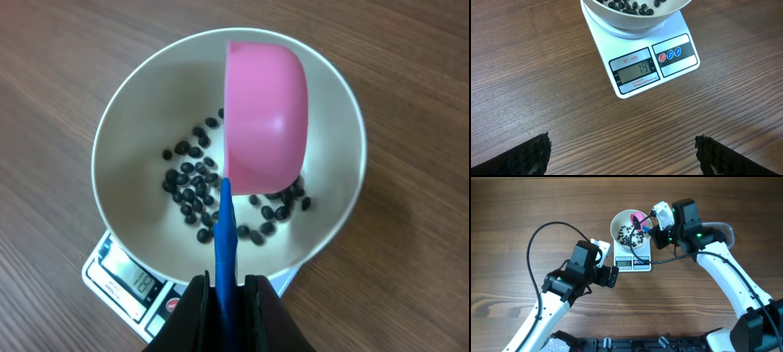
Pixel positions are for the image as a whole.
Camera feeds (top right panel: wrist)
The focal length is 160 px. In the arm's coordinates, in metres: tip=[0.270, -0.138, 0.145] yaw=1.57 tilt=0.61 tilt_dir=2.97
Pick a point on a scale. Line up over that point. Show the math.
Scale: at (676, 63)
Spot straight below the gripper: (614, 123)
Offset right in the picture ~ 0.095 m
Offset up in the picture ~ 0.096 m
Picture right, in the arm's axes = (cos(yaw), sin(yaw)) = (cos(1.57), sin(1.57)) = (0.001, 1.000)
Picture up, in the arm's axes = (-sin(yaw), cos(yaw)) = (-1.000, 0.001)
Move = offset right * picture right + offset up * picture up = 0.095 * (0.001, 1.000) + 0.096 * (-1.000, 0.001) = (-0.096, 0.095) m
Target = tip + move = (0.270, -0.138) + (-0.096, 0.095) = (0.174, -0.043) m
Length of the move = sqrt((-0.096)**2 + 0.095**2) = 0.135 m
Lined up already (within 0.02 m)? 0.135 >= 0.02, so no
